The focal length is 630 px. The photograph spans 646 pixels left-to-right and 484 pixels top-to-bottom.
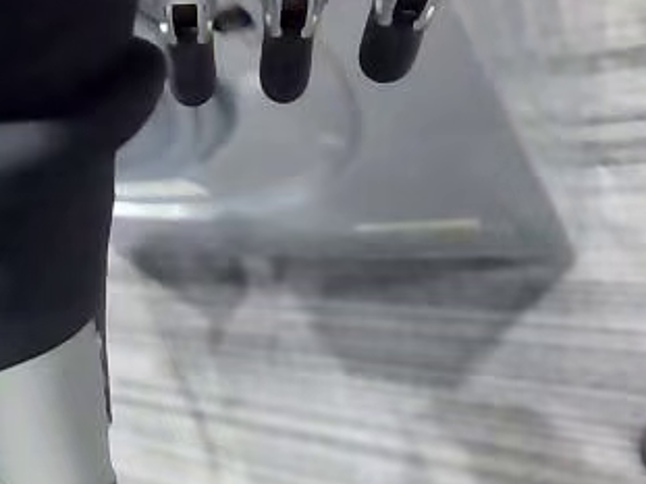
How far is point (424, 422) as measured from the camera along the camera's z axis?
0.613 m

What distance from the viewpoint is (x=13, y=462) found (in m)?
0.078

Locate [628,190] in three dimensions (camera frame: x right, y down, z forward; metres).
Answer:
(0.253, -0.044, 0.587)

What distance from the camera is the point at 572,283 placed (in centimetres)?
58.8

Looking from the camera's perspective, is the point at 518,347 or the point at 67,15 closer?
the point at 67,15

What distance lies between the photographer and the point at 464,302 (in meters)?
0.621

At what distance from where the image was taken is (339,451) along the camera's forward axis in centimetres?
63.9

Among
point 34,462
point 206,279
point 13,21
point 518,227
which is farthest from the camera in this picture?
point 206,279

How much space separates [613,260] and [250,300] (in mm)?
357

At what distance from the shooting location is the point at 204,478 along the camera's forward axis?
2.275ft

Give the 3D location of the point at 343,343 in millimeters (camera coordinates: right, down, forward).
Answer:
(19, 105, 664)

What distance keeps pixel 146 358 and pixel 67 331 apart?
2.388 ft

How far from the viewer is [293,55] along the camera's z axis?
17.1 cm

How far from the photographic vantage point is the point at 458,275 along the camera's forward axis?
63.0 centimetres

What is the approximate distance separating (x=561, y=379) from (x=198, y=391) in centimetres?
37.7

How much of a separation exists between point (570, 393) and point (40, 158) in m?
0.581

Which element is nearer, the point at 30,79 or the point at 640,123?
the point at 30,79

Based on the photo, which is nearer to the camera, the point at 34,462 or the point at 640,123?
the point at 34,462

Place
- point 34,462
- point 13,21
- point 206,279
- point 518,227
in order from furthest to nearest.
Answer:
point 206,279 → point 518,227 → point 34,462 → point 13,21

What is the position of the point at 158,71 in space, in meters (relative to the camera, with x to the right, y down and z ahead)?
(-0.019, -0.019, 0.070)

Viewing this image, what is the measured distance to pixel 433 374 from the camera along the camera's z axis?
620 mm

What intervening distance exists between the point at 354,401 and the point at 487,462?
0.129 m

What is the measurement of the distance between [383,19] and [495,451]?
511mm
